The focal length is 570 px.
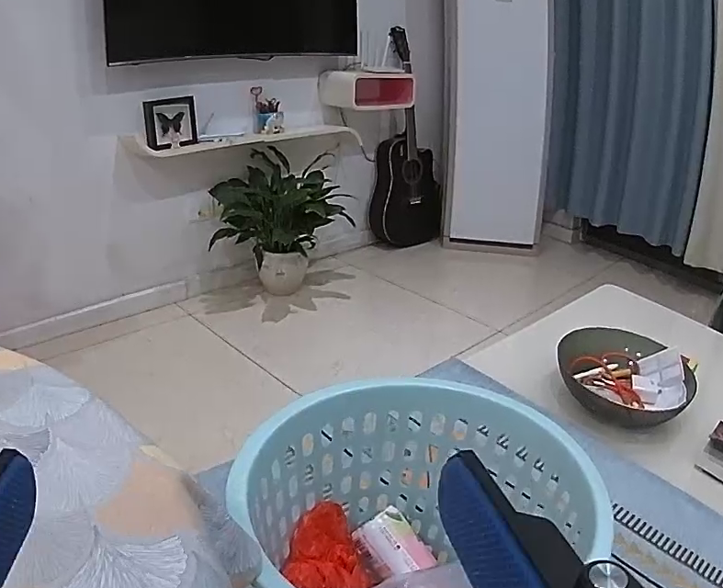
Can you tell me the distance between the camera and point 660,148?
2312mm

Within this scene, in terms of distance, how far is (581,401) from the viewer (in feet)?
2.821

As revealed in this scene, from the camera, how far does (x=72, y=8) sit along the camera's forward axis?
4.682ft

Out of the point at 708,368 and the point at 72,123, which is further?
the point at 72,123

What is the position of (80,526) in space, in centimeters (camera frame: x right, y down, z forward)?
(-11.6, 10.0, 20.5)

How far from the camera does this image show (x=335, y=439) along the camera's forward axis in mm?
455

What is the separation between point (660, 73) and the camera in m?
2.186

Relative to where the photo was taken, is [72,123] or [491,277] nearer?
[72,123]

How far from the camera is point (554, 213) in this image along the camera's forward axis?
285.3 cm

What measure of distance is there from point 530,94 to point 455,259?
0.837 meters

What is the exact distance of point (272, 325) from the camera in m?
1.914

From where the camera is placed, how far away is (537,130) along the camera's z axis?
8.022ft

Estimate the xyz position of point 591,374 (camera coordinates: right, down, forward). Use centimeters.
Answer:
(39.9, 13.1, 91.0)

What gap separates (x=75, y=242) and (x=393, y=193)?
141.9 centimetres

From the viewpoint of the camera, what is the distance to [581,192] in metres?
2.682

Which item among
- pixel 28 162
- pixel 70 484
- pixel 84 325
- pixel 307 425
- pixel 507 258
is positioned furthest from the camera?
pixel 507 258

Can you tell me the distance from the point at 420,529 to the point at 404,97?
2.141 meters

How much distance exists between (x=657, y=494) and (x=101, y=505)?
745 millimetres

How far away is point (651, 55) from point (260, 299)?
2.058 meters

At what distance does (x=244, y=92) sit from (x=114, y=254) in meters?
0.765

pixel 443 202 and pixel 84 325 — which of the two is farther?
pixel 443 202

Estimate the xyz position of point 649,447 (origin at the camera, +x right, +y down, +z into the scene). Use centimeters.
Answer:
(46.3, 22.9, 78.6)

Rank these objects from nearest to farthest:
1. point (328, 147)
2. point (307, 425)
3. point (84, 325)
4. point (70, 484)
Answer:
point (70, 484), point (307, 425), point (84, 325), point (328, 147)
